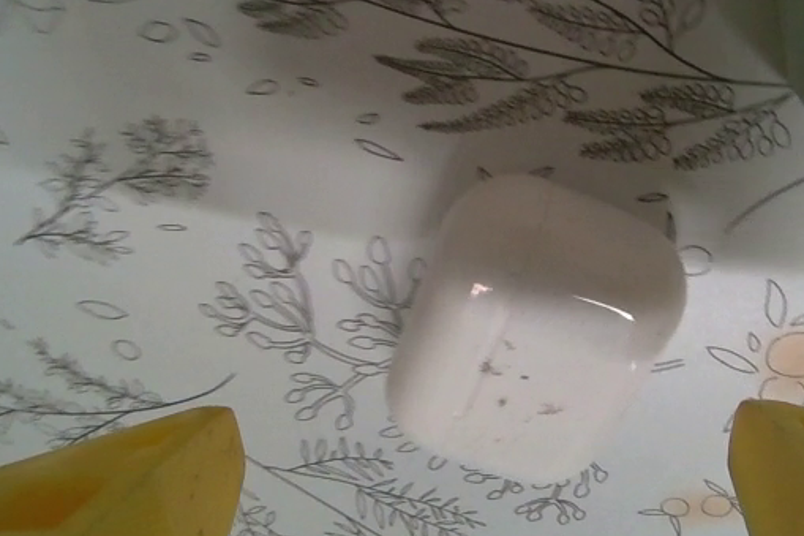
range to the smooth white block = 3.9 inches
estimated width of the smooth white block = 1.6 inches
